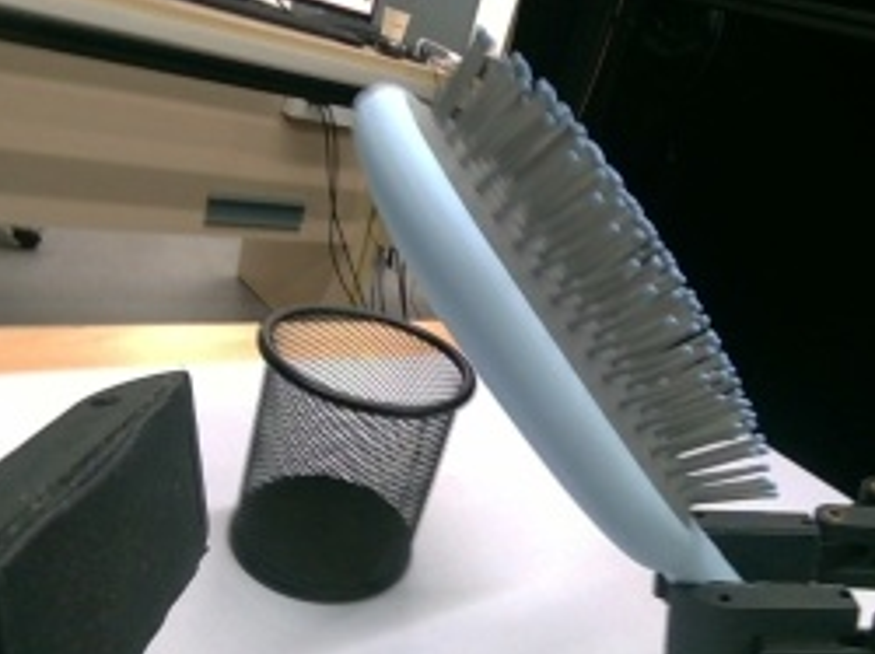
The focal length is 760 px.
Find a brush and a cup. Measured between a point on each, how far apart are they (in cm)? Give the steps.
Brush: at (558, 333), depth ≈ 14.7 cm
Cup: at (348, 459), depth ≈ 28.6 cm
Gap in the image plane ≈ 7.8 cm
Depth gap = 28.6 - 14.7 = 13.9 cm
Total distance = √(gap in the image plane² + depth gap²) = √(7.8² + 13.9²) = 15.9 cm
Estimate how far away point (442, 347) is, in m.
0.339
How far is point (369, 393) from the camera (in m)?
0.341
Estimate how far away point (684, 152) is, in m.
1.552
